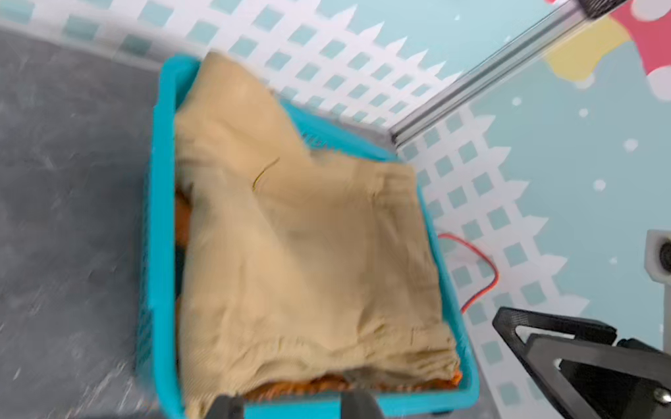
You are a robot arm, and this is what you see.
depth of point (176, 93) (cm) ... 34.3
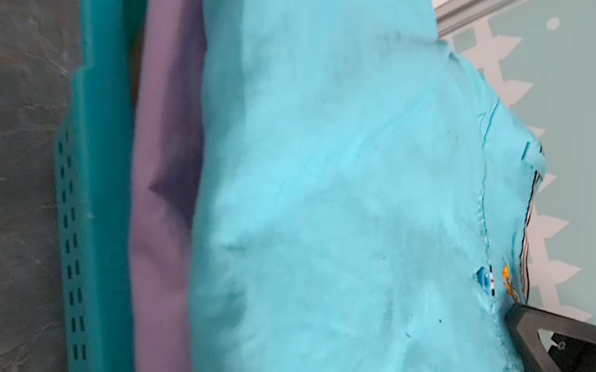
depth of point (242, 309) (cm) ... 9.1
